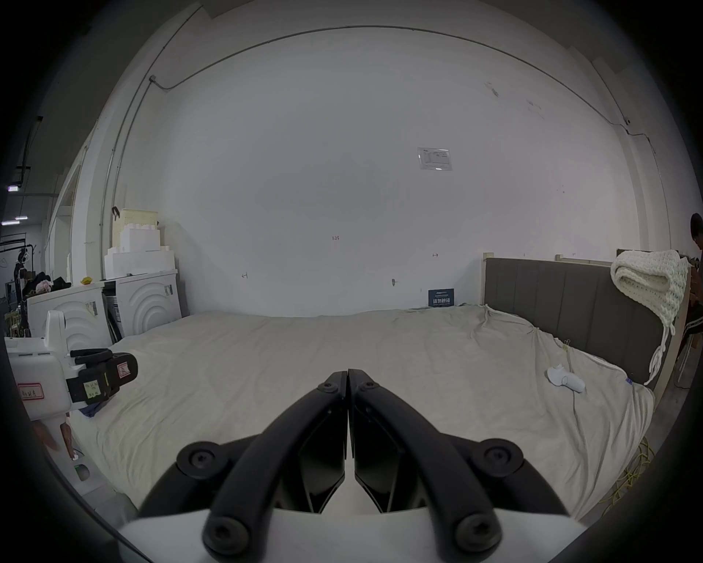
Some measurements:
Is the point at <189, 195> less than 200 cm away from where the picture was taken?
Answer: Yes.
What's the depth of the point at <508, 310> in this frame? Reply in plain English.
Answer: About 84.3 cm from the camera.
Checking: how far is the point at <449, 238> from my camera right now? Reply in plain English.
Answer: The depth is 119.3 cm.
The point at <354, 138> and the point at <453, 340>: which one is nearer to the camera? Reply in plain English.
Answer: The point at <453, 340>, I think.
Measure the point at <453, 340> to the point at <449, 238>, straight line. Reply in plain English.
Answer: About 72.3 cm, straight-line.
camera to the point at <447, 139> distance pls
Reply in plain English.
Answer: Close to 110.0 cm.
Estimate the distance that separates the point at <189, 195> and the point at <508, 310>. Reply in plain English.
Answer: That's roughly 226.9 cm.
